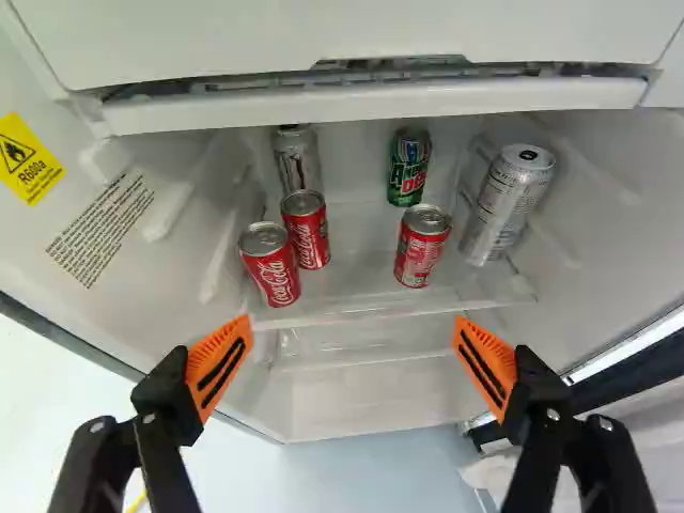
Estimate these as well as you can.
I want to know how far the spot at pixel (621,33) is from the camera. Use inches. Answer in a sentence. The spot at pixel (621,33) has a depth from the camera of 5.0 in.
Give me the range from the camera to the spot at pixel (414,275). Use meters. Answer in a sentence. The z-distance from the camera to the spot at pixel (414,275) is 0.332 m.
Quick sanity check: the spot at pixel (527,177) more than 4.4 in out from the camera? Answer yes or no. yes
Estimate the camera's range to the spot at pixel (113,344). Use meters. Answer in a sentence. The distance between the lens and the spot at pixel (113,344) is 0.160 m.
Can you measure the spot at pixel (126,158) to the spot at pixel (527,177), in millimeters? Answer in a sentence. A straight line from the spot at pixel (126,158) to the spot at pixel (527,177) would be 354 mm long.
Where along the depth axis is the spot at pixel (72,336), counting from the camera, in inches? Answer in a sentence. From the viewpoint of this photo, the spot at pixel (72,336) is 5.7 in away.
